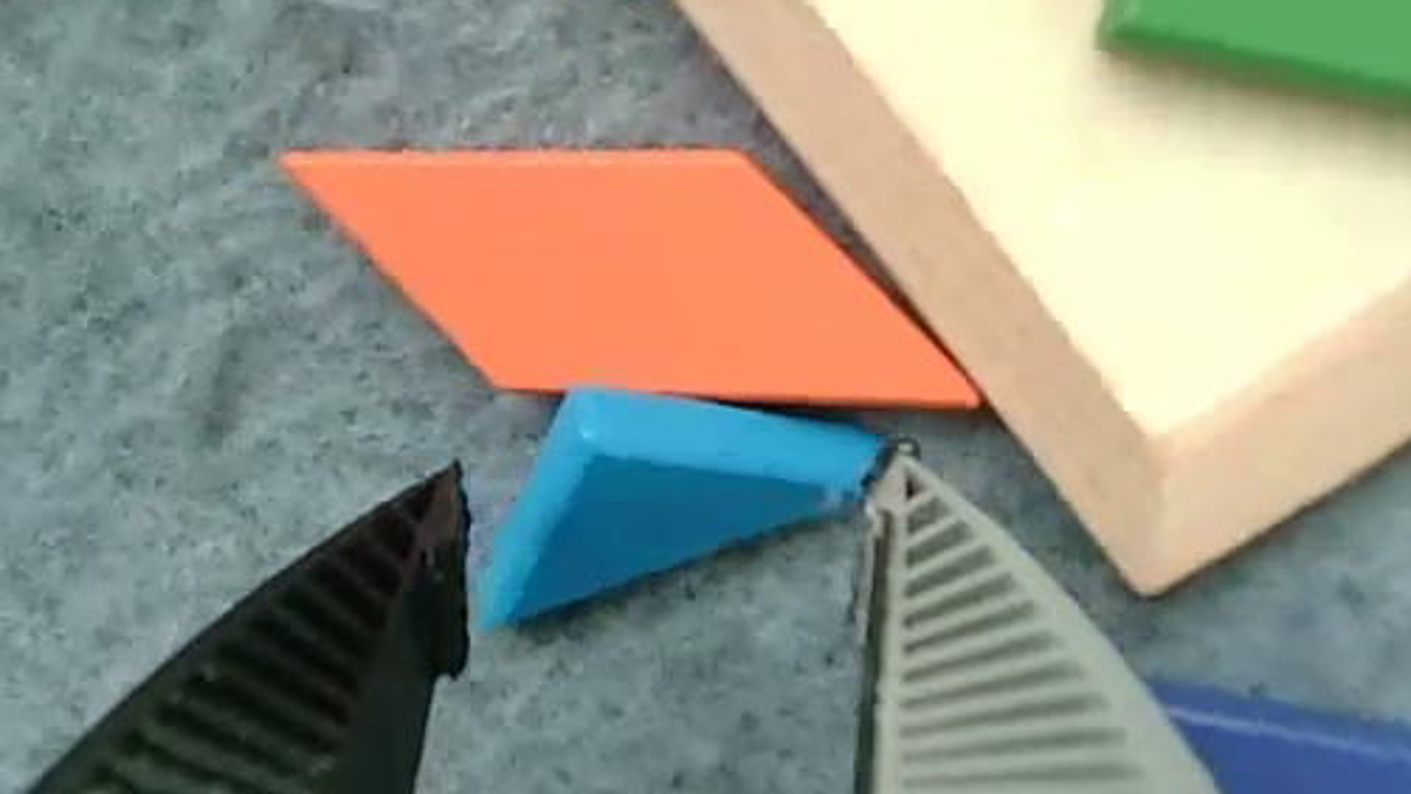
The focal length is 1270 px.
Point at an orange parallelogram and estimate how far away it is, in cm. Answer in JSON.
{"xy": [640, 271], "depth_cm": 12.9}
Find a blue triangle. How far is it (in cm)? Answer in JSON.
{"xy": [646, 482], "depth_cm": 12.9}
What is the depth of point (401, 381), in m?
0.15
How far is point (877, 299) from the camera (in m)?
0.13
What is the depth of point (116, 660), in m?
0.16
